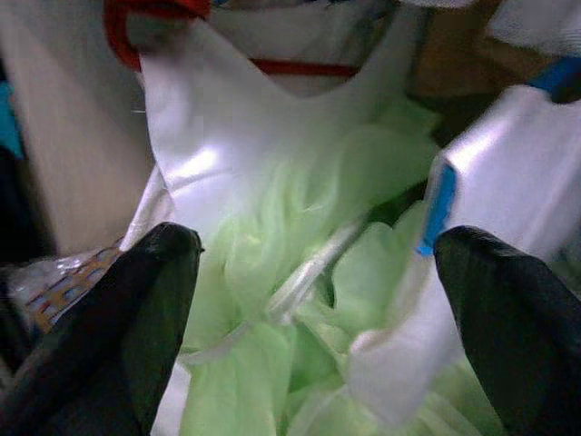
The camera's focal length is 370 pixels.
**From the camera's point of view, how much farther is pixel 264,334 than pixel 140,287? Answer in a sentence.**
Taking pixel 140,287 as the reference, pixel 264,334 is farther away by 17.4 cm.

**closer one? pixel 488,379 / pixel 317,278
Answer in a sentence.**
Of pixel 317,278 and pixel 488,379, the one nearer the lens is pixel 488,379.

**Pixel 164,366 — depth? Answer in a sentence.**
In camera coordinates, pixel 164,366 has a depth of 7.8 cm.

